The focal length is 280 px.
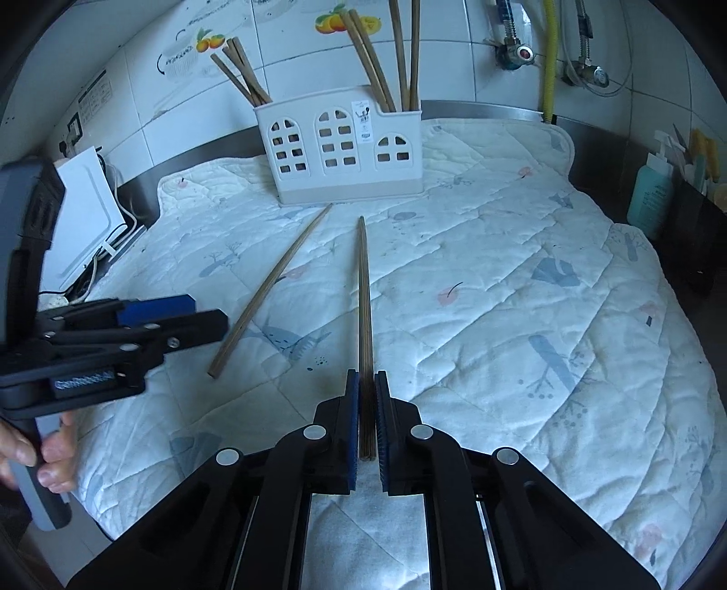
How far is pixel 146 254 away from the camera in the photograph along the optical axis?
1.094 feet

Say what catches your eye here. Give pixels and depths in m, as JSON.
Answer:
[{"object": "white holder", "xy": [342, 150], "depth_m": 0.283}]

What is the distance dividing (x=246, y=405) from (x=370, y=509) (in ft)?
0.295

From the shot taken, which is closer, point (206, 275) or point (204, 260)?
point (206, 275)

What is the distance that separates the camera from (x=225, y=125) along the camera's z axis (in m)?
0.387

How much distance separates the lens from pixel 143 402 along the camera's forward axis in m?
0.148

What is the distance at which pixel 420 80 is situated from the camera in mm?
313

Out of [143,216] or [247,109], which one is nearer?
[247,109]

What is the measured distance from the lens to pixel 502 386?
130 millimetres

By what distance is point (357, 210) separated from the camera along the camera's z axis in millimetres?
299

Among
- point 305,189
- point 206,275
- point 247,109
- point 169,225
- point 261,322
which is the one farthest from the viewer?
point 169,225

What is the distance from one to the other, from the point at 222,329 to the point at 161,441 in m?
0.087

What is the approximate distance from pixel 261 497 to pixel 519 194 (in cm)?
38.6

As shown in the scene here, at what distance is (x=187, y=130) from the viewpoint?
390 millimetres

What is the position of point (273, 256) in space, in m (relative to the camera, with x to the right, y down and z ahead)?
(-0.085, -0.050, 0.255)

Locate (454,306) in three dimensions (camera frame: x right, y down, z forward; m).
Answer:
(0.060, -0.001, 0.177)

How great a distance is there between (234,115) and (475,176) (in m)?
0.423

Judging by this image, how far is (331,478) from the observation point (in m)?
0.067
